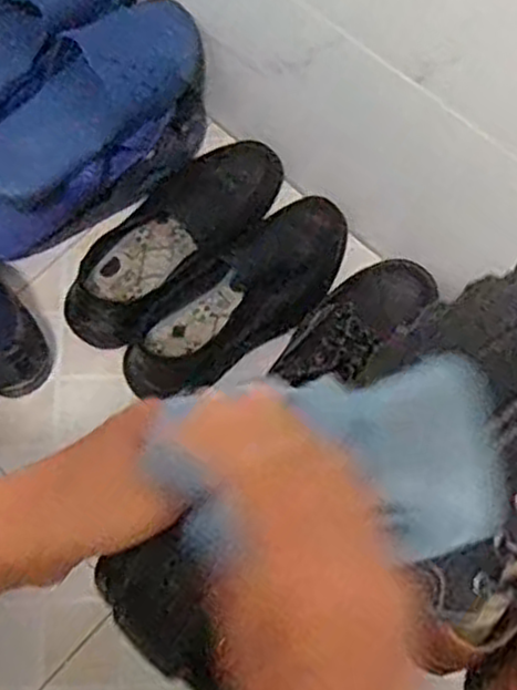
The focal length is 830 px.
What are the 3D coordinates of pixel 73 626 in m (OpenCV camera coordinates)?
(-0.168, 0.251, 0.770)

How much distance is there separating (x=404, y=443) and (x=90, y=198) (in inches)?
22.16

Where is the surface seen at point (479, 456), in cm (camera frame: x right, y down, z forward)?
(9.1, 4.5, 35.3)

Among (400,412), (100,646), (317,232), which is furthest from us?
(317,232)

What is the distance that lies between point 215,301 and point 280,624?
1.889 ft

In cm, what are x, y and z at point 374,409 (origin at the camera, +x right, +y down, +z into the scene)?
(4.9, 2.6, 35.9)

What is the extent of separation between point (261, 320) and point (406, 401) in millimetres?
493

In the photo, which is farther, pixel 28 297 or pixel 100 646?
pixel 28 297

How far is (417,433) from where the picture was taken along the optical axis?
355mm

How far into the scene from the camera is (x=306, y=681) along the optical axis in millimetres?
282

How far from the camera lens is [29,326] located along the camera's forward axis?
75.4cm

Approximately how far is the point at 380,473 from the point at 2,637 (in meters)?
0.536

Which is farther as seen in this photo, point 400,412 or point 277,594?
point 400,412

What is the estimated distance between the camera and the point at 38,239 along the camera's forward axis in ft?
2.756

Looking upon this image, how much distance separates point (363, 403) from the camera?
0.360 meters

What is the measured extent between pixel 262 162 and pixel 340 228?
4.42 inches

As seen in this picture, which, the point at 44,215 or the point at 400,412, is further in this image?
the point at 44,215

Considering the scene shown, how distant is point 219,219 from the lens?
0.866m

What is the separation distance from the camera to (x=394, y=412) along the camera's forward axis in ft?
1.173

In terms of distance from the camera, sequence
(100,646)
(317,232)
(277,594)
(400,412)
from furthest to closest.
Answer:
(317,232) → (100,646) → (400,412) → (277,594)

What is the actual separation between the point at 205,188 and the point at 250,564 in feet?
2.053

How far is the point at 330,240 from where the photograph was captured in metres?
0.855

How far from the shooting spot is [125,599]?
35.6cm
